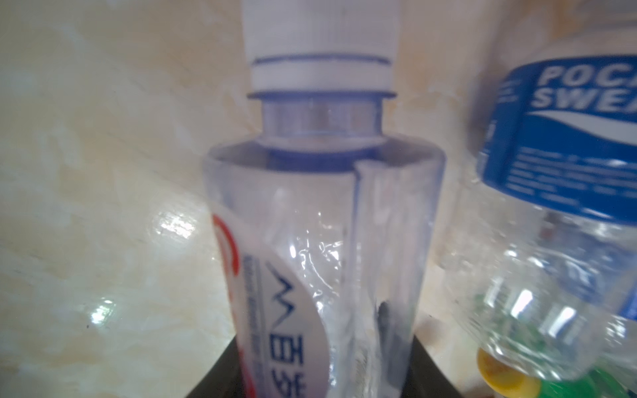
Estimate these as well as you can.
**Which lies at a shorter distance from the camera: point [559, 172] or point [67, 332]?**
point [559, 172]

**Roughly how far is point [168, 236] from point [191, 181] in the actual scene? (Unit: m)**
0.03

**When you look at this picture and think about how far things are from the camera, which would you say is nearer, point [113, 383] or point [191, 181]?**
point [191, 181]

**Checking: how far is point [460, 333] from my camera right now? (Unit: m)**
0.18

